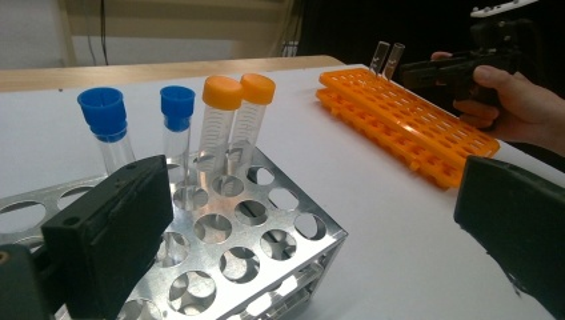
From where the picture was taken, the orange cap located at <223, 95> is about 15 centimeters away.
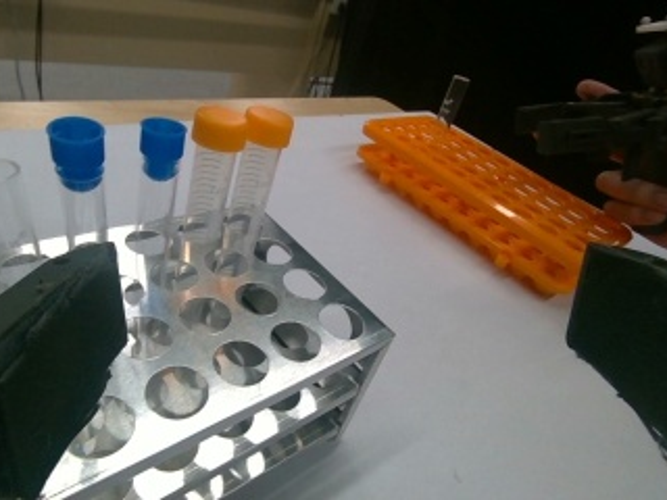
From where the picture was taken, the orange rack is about 36 centimeters away.
